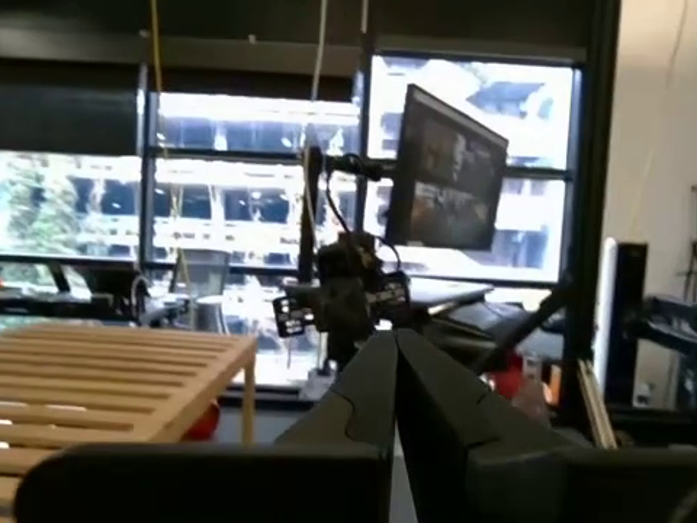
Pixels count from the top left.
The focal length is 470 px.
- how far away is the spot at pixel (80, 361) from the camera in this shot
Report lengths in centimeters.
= 38.3
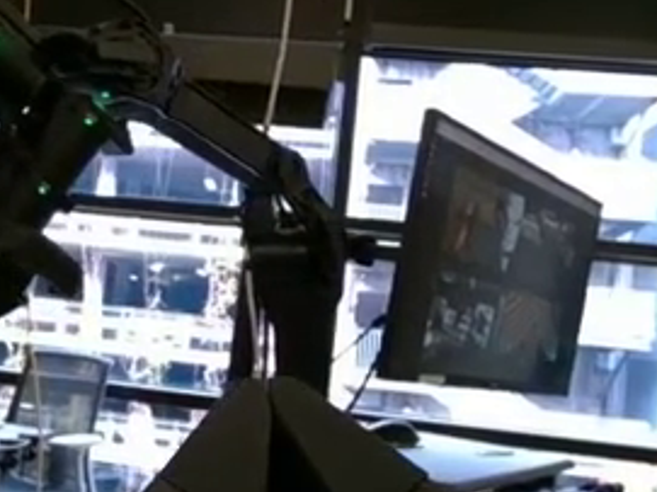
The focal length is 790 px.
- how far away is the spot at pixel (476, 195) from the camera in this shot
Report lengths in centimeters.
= 119.8
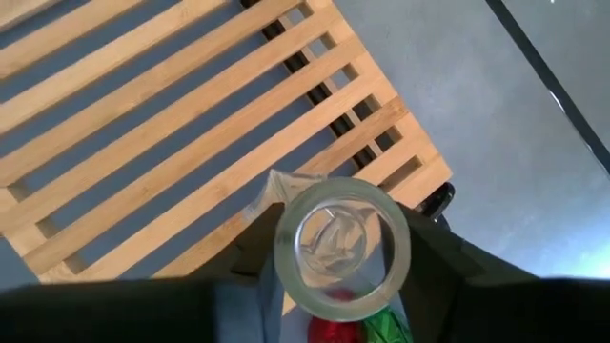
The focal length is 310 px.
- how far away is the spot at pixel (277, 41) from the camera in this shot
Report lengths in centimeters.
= 21.2
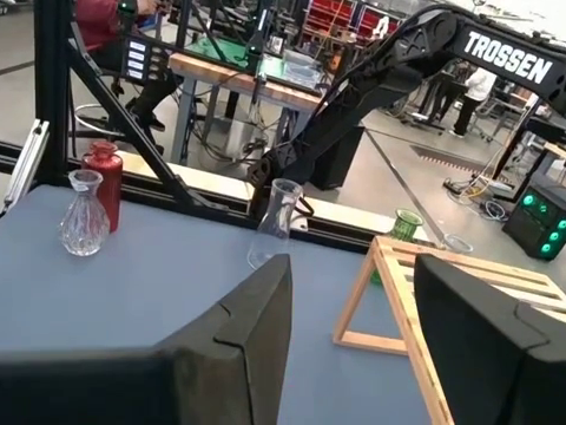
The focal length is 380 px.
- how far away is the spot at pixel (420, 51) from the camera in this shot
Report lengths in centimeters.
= 42.5
